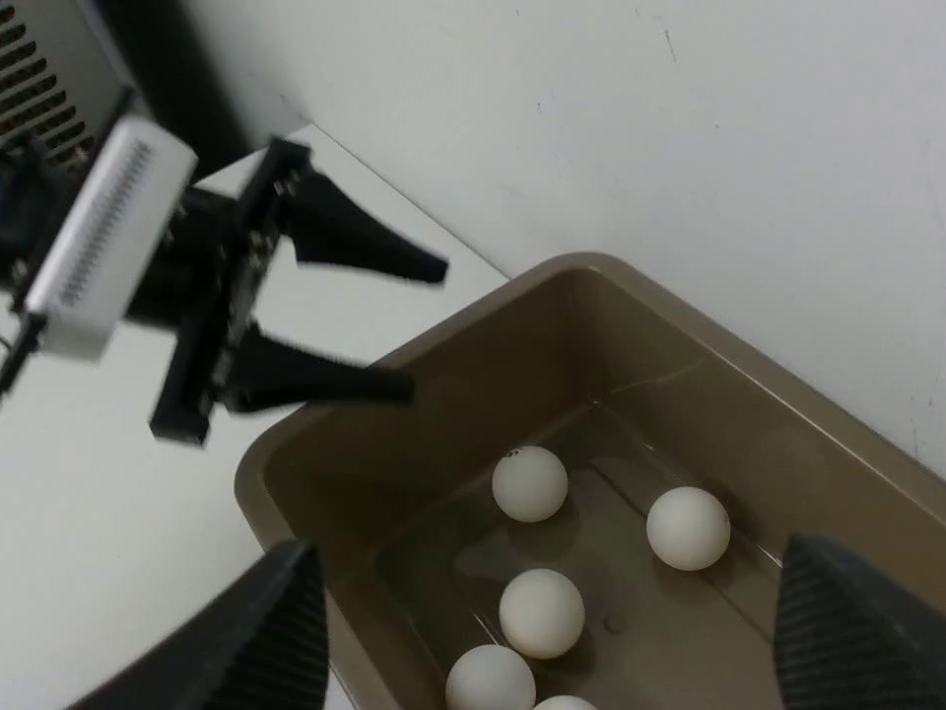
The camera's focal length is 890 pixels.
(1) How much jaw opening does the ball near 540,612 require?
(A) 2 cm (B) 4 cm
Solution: (B) 4 cm
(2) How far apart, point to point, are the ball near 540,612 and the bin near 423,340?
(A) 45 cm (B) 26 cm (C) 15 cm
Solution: (C) 15 cm
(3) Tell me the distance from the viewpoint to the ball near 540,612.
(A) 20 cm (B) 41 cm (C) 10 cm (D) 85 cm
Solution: (B) 41 cm
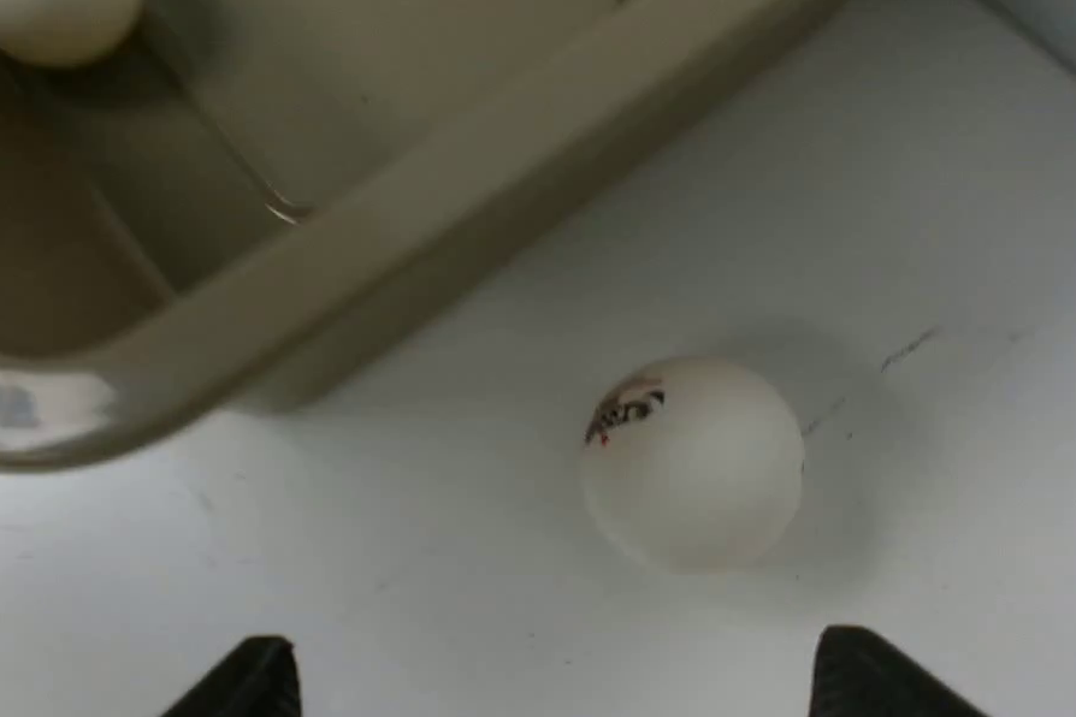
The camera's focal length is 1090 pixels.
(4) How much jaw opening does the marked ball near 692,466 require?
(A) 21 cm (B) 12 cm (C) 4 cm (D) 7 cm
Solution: (C) 4 cm
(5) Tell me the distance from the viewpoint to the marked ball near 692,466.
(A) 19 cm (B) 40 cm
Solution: (A) 19 cm
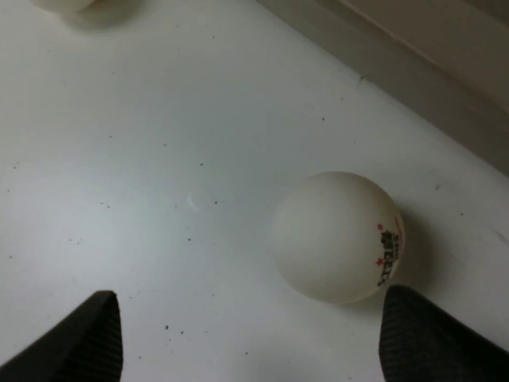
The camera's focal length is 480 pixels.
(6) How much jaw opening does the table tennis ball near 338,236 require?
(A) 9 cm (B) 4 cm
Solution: (B) 4 cm
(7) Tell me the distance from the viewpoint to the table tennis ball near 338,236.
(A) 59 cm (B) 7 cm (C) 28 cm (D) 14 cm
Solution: (D) 14 cm
